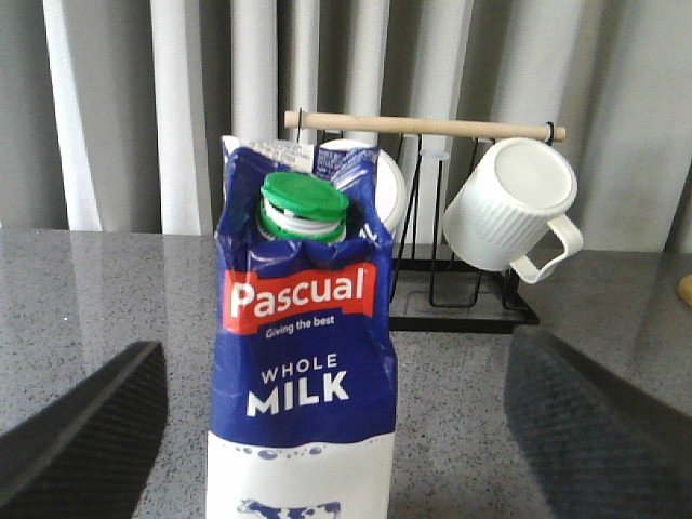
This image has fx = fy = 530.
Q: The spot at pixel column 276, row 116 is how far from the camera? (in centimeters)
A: Approximately 58.6 centimeters.
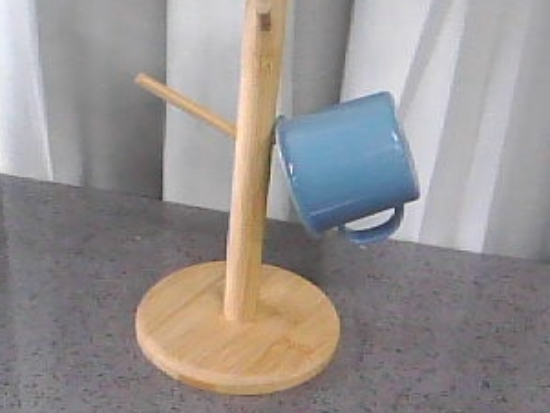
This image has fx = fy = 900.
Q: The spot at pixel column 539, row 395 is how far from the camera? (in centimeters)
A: Approximately 55.2 centimeters.
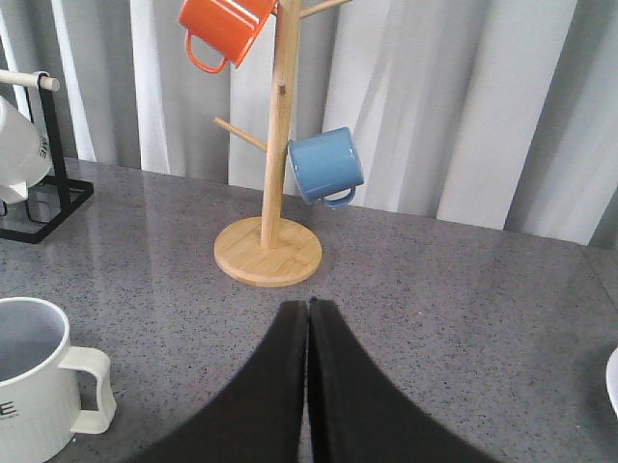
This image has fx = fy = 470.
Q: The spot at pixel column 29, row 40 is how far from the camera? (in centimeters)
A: Approximately 65.6 centimeters.
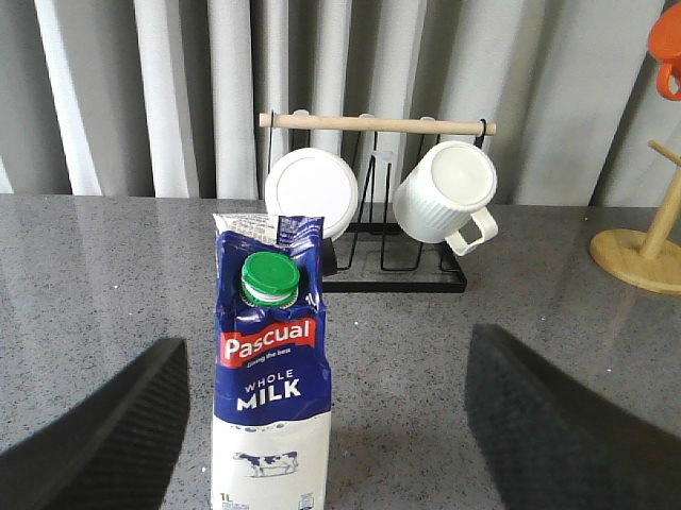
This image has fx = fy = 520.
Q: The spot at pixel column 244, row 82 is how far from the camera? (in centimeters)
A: Approximately 63.2 centimeters.
